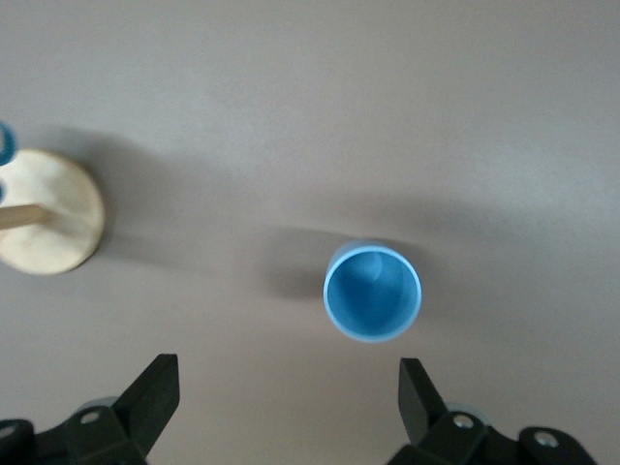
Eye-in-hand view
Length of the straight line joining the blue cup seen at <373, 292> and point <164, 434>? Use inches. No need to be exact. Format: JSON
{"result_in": 12}
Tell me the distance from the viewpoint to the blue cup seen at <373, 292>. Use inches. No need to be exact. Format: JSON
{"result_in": 16}
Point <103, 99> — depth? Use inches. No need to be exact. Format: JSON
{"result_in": 15}
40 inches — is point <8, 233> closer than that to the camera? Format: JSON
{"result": true}
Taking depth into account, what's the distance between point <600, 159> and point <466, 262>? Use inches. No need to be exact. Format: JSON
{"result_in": 7}
